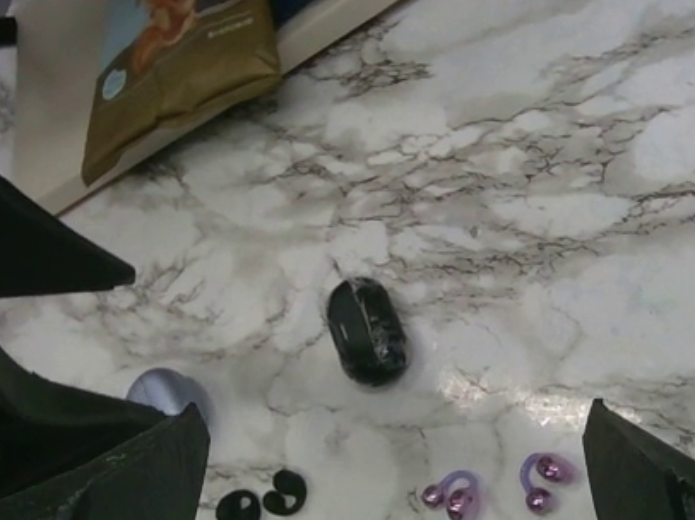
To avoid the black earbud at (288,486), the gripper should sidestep right.
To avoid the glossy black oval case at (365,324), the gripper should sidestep right.
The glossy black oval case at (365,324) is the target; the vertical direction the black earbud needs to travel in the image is up.
